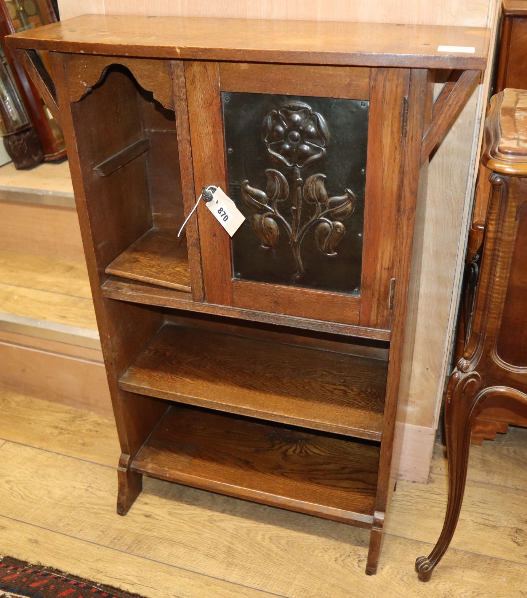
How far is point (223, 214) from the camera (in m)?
1.21
